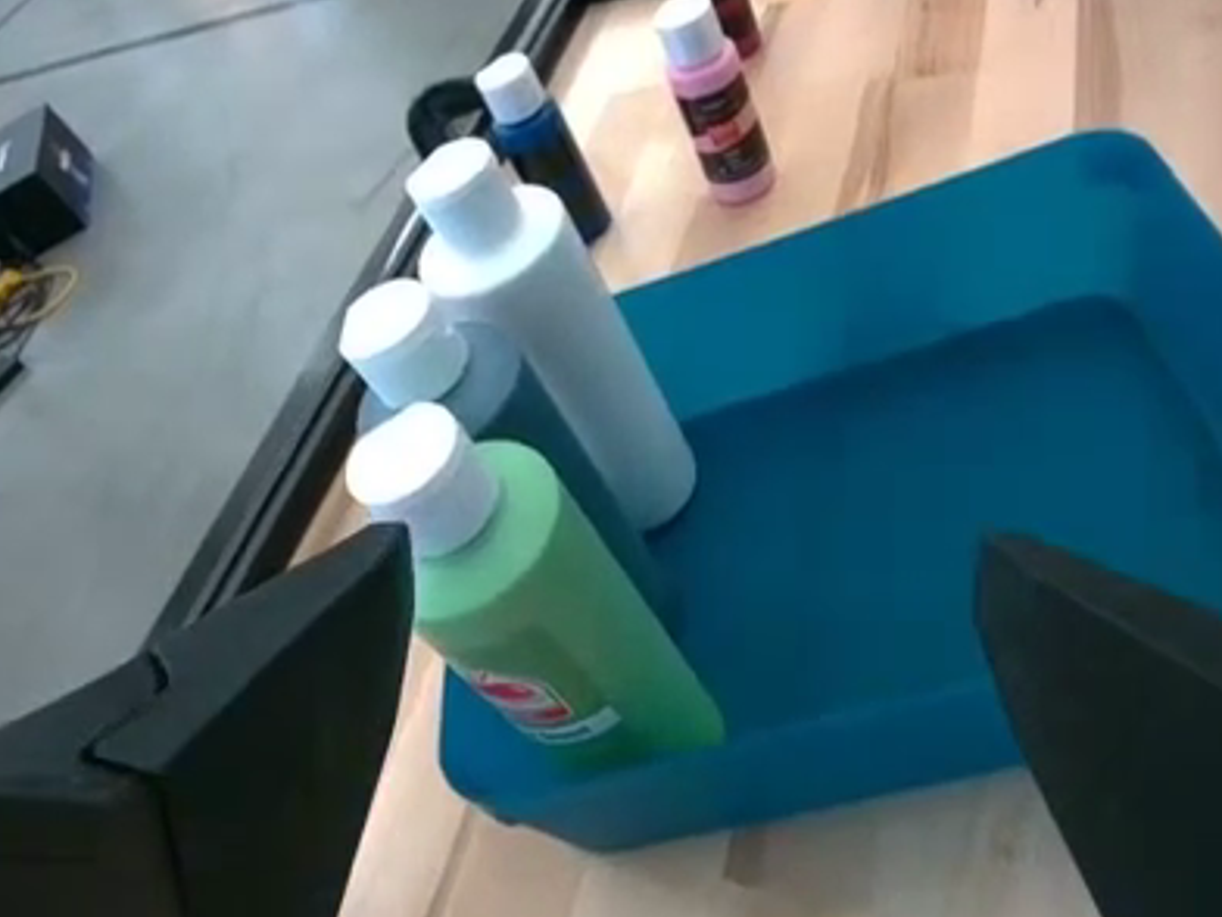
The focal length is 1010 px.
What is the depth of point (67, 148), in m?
3.220
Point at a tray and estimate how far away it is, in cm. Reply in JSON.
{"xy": [1002, 357], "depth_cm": 37.8}
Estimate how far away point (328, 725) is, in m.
0.083
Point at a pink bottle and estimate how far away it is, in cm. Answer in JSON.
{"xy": [702, 60], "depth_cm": 44.9}
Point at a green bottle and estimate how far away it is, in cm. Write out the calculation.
Location: (537, 619)
Endpoints: (443, 657), (604, 544)
Apparent size = sqrt((604 - 443)**2 + (657 - 544)**2) = 197 px
Real size ~ 4.7 cm
Depth = focal length * real size / apparent size = 1010 * 4.7 / 197 = 24.1 cm
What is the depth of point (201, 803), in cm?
6.3
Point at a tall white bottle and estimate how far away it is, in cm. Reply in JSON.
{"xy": [509, 269], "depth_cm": 29.6}
